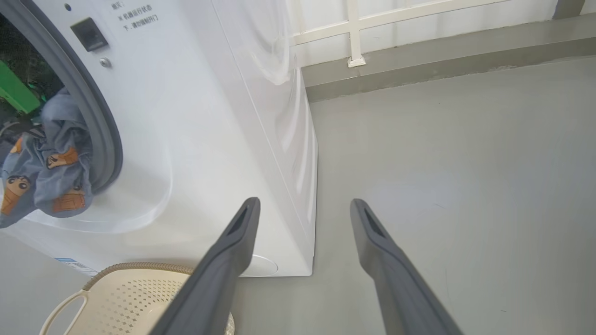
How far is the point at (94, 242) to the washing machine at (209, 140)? 14.0 inches.
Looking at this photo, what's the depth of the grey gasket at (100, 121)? 8.5 inches.
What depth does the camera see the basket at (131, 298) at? 17.1 inches.
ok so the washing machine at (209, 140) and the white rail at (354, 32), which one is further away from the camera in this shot The white rail.
